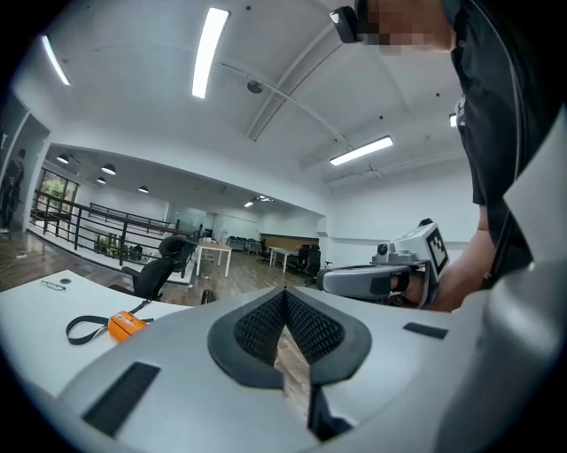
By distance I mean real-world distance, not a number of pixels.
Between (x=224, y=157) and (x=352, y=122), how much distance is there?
2678mm

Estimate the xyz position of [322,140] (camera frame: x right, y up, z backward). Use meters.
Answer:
(0.895, 1.836, -2.619)

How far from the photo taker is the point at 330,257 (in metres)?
3.901

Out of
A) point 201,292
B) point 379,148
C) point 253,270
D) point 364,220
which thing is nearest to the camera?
point 379,148

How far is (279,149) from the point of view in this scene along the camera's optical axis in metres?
3.199

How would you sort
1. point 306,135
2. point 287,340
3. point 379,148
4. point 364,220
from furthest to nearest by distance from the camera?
point 364,220, point 306,135, point 379,148, point 287,340

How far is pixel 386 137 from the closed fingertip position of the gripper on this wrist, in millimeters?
2442

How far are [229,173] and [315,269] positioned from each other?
331.3 cm

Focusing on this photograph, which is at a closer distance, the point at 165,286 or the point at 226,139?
the point at 165,286

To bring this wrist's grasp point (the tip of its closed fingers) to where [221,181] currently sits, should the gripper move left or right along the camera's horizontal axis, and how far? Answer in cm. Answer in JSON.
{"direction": "left", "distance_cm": 131.1}

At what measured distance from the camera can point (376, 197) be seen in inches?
116.97

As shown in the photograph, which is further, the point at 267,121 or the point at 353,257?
the point at 353,257

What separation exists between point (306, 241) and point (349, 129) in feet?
12.536

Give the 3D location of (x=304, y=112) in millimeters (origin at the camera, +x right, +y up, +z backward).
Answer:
(397, 2019, -2017)

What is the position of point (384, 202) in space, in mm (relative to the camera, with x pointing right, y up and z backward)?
(2493, 501, -2793)

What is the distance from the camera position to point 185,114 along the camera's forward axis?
204.8cm

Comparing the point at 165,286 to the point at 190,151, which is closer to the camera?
the point at 165,286

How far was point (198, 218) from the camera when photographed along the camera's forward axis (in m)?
6.052

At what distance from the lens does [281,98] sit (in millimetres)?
1772

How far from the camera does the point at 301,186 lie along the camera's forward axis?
3668 millimetres

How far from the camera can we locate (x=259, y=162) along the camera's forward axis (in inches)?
119.17

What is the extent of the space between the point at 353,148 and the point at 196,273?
4.420 m

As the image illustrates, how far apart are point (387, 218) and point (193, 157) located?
4494 mm

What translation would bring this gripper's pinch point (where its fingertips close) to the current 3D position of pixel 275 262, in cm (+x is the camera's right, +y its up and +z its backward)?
(-33.2, -188.0, -614.9)

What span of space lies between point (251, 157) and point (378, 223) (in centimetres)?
347.9

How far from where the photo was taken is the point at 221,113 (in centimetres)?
223.1

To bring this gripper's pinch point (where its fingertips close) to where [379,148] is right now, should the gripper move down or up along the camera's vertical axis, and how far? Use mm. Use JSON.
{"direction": "up", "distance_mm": 1254}
